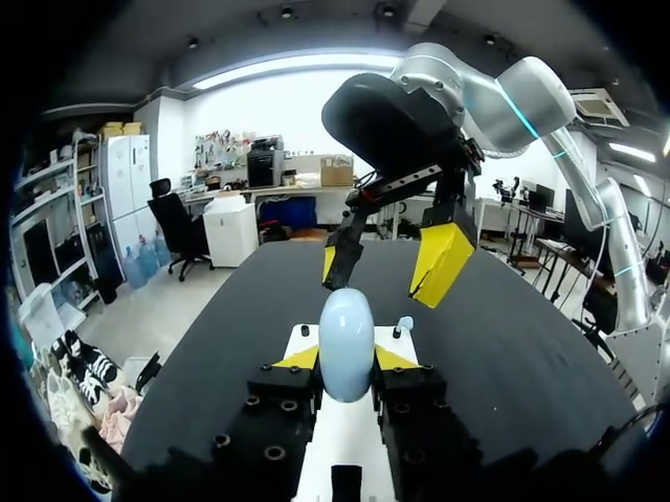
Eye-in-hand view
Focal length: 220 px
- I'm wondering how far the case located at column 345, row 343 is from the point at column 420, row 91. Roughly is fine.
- 0.20 m
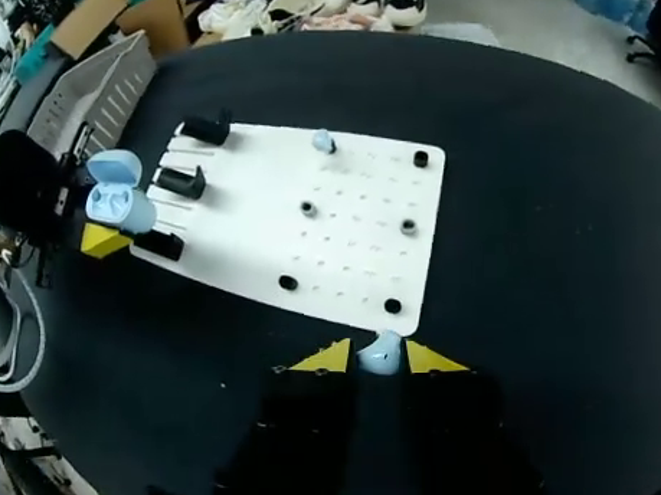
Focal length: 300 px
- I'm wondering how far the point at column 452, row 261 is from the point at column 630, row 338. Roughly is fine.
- 0.20 m
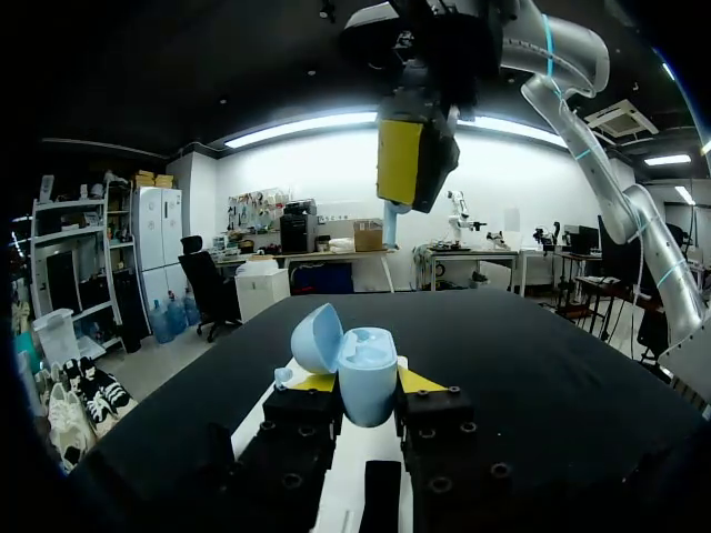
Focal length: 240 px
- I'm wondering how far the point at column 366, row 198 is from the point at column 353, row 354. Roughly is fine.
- 3.07 m
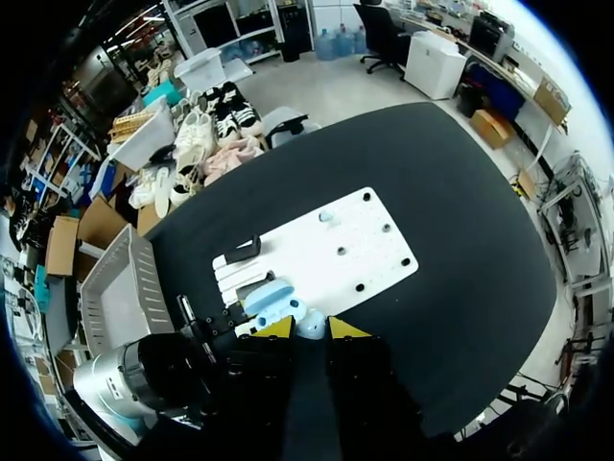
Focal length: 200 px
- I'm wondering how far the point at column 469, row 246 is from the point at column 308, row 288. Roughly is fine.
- 0.30 m
